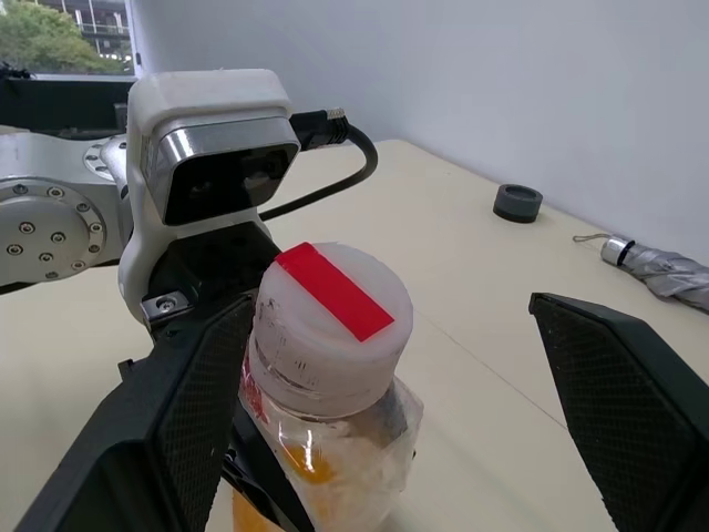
- Can you tell if the white cap located at <331, 320> is more than 220 mm away from the camera? (yes/no)
- No
- From where the camera sits, does the surface at <187, 329> lie nearer than the surface at <185, 140>? (yes/no)
- Yes
- I'm trying to tell which is farther from the camera, the surface at <587, 214> or the surface at <284, 319>.
- The surface at <587, 214>
- At what distance from the camera does the surface at <326, 299> appear?
- 111 mm
- How much distance separates the camera from the surface at <399, 319>?
- 112 mm
- How far is the surface at <399, 319> to the surface at <185, 140>?
- 74 mm
